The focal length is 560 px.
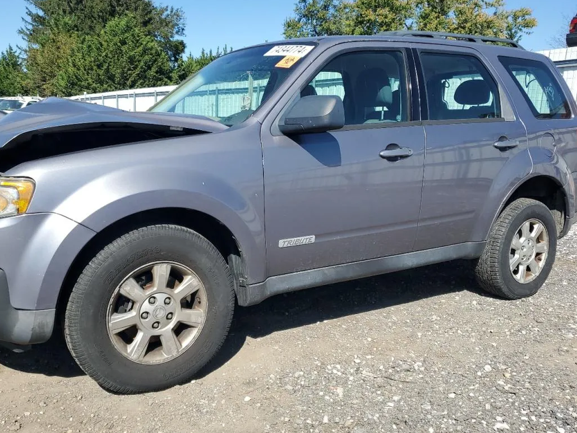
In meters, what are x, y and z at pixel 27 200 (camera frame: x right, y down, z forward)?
(-1.20, -0.07, 2.53)

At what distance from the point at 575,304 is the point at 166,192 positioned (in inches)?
138

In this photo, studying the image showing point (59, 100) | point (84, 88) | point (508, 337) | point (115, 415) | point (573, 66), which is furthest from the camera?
point (84, 88)

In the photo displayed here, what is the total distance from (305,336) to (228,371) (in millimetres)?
701

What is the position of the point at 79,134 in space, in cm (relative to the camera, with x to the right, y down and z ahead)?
(-112, -44, 295)

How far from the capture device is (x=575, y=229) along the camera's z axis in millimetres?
7239

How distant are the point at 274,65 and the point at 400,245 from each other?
1.44 m

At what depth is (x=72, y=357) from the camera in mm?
3370

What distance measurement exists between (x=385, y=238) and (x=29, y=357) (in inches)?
92.4

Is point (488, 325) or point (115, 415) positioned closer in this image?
point (115, 415)

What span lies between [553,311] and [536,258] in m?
0.46

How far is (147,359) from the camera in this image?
2895 millimetres

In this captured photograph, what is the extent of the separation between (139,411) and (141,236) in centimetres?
90

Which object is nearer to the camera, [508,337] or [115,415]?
[115,415]

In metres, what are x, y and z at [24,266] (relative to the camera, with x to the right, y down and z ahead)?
(-1.22, 0.23, 2.53)

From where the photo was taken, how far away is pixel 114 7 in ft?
190

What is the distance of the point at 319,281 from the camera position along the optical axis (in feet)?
11.3

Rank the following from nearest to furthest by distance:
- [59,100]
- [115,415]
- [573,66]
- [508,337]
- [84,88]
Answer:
[115,415], [59,100], [508,337], [573,66], [84,88]

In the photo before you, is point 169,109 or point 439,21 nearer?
point 169,109

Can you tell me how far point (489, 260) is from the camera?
171 inches

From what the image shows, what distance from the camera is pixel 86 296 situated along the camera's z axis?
2.64 metres

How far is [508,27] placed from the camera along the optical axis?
4412 centimetres

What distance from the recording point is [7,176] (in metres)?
2.57
